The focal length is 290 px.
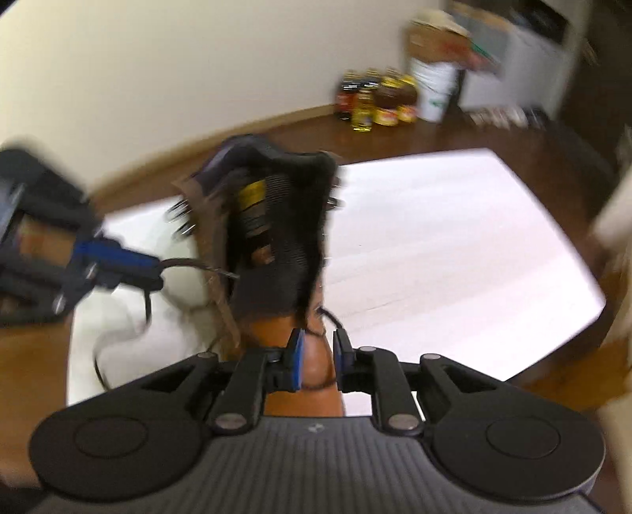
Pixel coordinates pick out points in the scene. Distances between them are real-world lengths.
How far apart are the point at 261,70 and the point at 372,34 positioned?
73.9cm

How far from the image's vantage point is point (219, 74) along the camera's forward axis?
1.27 metres

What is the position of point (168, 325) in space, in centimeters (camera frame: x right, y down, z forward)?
(-16.5, 6.1, 28.6)

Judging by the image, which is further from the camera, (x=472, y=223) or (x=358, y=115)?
(x=358, y=115)

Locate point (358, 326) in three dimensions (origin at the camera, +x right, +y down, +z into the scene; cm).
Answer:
(4.1, 5.8, 29.6)

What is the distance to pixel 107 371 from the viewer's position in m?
0.25

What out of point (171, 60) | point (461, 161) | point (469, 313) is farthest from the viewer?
point (171, 60)

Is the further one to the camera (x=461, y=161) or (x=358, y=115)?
(x=358, y=115)

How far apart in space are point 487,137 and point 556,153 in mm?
796

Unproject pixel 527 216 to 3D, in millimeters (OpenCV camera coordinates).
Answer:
(340, -88, 385)

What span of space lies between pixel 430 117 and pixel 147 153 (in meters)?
1.86

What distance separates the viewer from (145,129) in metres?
1.32

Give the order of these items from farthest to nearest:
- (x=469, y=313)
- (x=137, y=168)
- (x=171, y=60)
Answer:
(x=137, y=168)
(x=171, y=60)
(x=469, y=313)

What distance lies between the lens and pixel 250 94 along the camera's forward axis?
4.743 feet

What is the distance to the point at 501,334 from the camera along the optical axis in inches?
11.07

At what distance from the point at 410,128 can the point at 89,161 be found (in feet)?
6.66

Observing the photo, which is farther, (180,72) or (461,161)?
(180,72)

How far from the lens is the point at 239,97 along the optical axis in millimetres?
1431

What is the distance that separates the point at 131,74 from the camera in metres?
1.03

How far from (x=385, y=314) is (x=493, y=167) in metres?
0.38

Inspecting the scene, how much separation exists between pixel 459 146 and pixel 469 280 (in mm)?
1675

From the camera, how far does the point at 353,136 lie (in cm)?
160.4

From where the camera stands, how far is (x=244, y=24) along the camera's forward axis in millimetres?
1089
